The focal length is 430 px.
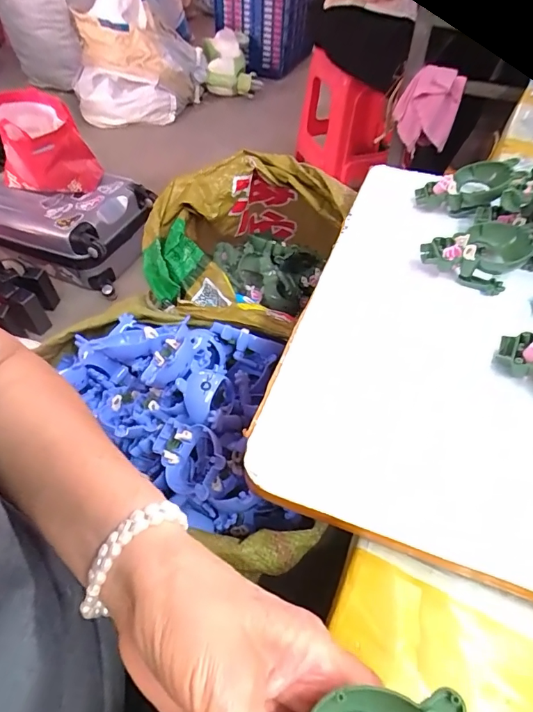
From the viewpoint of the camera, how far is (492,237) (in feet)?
1.347

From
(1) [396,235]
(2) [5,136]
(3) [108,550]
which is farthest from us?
(2) [5,136]

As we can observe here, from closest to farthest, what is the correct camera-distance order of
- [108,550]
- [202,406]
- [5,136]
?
[108,550]
[202,406]
[5,136]

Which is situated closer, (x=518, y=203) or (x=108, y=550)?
(x=108, y=550)

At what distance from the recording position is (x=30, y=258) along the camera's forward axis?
1.355 meters

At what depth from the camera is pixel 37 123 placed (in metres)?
1.352

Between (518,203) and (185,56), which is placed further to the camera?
(185,56)

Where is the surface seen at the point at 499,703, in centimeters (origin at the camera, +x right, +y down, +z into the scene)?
(12.4, 18.4, 22.6)

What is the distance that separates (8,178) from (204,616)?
5.071ft

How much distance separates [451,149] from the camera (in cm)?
125.8

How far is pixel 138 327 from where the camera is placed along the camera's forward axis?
52.9 centimetres

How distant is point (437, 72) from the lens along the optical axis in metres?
1.071

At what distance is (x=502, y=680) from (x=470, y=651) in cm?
1.9

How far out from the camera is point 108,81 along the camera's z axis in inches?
81.95

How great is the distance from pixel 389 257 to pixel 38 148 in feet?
3.620

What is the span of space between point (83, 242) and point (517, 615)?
49.94 inches

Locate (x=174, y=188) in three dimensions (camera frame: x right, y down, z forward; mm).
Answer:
(-129, -237, 604)

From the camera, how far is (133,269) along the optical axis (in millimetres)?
1321

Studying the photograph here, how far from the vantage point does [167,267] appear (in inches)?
22.18

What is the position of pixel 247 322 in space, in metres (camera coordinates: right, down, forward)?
(-0.022, -0.039, 0.499)

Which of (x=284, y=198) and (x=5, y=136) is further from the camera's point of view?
(x=5, y=136)

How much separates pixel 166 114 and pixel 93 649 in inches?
101.31

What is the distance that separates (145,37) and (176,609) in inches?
110.23
